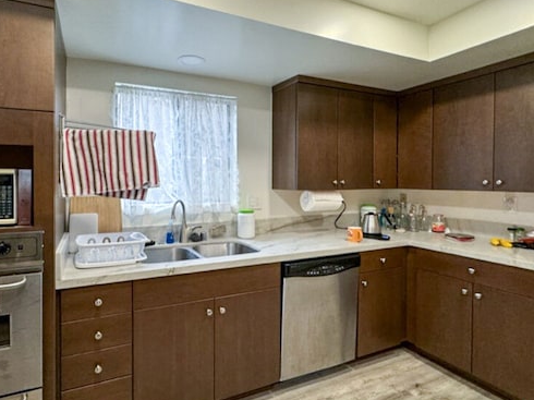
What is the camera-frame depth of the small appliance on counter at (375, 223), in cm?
258.2
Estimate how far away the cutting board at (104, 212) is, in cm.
208.0
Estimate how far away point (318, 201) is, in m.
2.61
